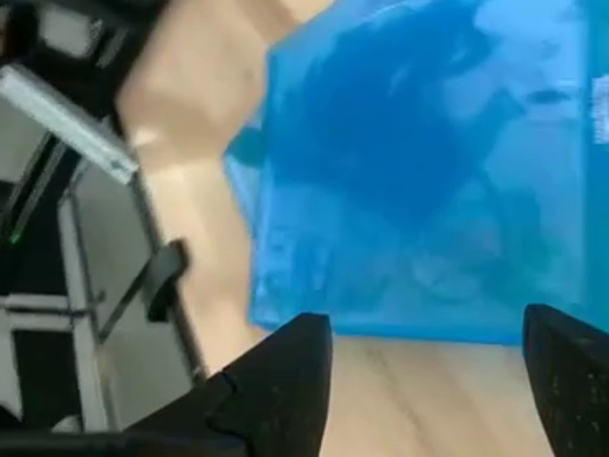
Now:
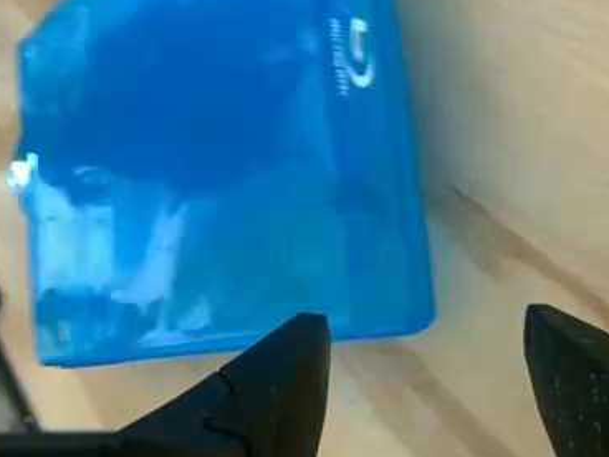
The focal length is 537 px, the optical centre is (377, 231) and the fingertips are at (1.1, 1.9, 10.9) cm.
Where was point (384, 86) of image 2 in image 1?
out of view
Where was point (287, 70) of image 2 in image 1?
[546, 113]
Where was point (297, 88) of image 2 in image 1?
[554, 130]
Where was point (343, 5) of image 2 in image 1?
out of view
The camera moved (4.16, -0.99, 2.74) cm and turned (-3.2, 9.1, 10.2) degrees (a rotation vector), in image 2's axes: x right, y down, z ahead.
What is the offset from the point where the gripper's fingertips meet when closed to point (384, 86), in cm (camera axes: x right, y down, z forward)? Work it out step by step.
Match in image 1: out of view, so can't triangulate
Depth by eye ~ 12.8 cm
Right of the camera = (x - centre x) * depth / focal length = (384 - 377) * 12.8 / 537 = 0.2 cm
Down from the camera = (y - centre y) * depth / focal length = (86 - 231) * 12.8 / 537 = -3.5 cm
Offset = (right, down, depth) - fingertips = (0.2, -3.5, 12.8) - (1.1, 1.9, 10.9) = (-0.9, -5.4, 1.9) cm
Is that point where the fingertips would close? no
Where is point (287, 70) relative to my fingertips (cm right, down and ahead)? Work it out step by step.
Match in image 1: (546, 113)
Lens distortion: small
Corrected for the turn = (546, 113) rotated by (3.2, -9.1, -10.2) degrees = (433, 65)
Disparity in x = 433 - 287 = 146 px
Pixels from centre = 433 - 377 = 56 px
Depth = (focal length * move right - pixels from centre * move ahead) / disparity = (537 * 4.16 - 56 * 2.74) / 146 = (2233.92 - 153.44) / 146 = 2080.48 / 146 = 14.2 cm
Right of the camera = (x - centre x) * depth / focal length = (287 - 377) * 14.2 / 537 = -2.4 cm
Down from the camera = (y - centre y) * depth / focal length = (70 - 231) * 14.2 / 537 = -4.3 cm
Offset = (right, down, depth) - fingertips = (-2.4, -4.3, 14.2) - (1.1, 1.9, 10.9) = (-3.5, -6.2, 3.3) cm
Is that point where the fingertips would close? no
